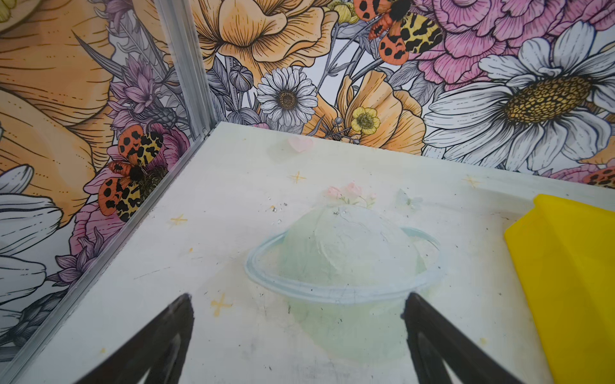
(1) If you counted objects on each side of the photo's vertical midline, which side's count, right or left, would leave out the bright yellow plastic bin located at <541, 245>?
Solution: left
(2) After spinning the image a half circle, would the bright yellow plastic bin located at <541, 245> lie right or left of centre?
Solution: left
